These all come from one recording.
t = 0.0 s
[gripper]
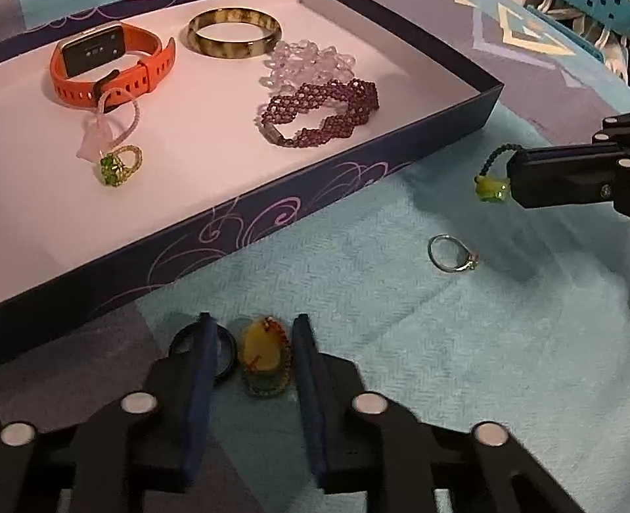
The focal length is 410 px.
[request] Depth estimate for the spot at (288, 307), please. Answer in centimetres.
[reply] 13.9 cm
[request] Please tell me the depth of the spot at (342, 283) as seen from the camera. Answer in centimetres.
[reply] 14.8 cm
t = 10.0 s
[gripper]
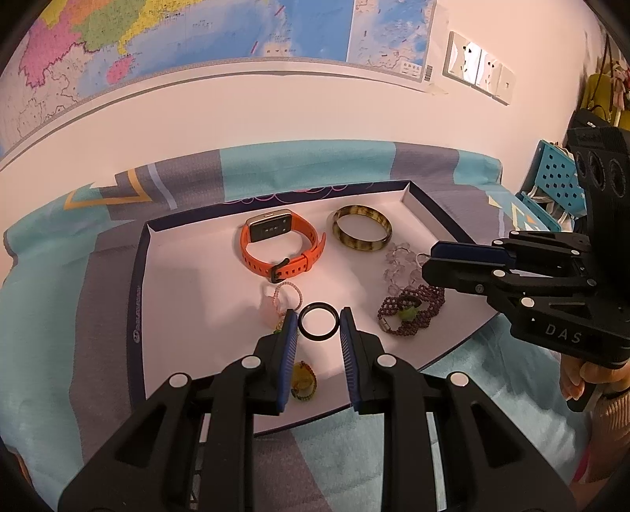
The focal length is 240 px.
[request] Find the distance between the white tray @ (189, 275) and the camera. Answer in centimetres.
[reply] 18.0 cm
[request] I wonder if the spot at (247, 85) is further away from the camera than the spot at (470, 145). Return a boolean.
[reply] False
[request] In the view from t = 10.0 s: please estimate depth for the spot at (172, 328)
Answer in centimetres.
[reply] 14.6 cm
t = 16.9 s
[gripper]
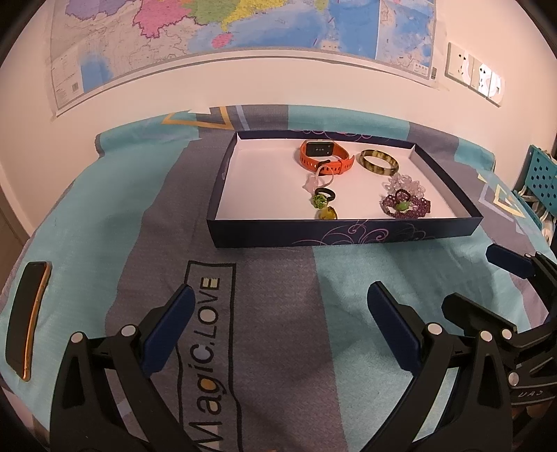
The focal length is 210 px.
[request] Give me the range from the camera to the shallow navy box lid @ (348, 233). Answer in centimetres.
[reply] 16.8 cm
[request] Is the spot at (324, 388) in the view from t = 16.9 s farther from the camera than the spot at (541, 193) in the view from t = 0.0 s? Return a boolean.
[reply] False
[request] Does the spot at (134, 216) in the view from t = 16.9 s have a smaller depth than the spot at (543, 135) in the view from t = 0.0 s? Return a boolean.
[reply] True
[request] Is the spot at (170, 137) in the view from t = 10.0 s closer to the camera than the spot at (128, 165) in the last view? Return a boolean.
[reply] True
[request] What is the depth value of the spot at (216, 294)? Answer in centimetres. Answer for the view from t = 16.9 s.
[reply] 14.4 cm
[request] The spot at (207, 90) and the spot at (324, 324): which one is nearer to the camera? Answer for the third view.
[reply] The spot at (324, 324)
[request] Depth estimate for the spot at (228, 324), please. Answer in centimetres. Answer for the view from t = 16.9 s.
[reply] 12.9 cm
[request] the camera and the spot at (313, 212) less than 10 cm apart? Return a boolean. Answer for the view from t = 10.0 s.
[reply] False
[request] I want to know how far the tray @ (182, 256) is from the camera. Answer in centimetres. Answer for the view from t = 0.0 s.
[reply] 12.6 cm
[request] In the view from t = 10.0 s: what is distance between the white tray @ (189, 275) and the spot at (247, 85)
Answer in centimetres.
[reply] 21.8 cm
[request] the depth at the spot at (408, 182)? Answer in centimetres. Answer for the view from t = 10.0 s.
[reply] 27.3 cm
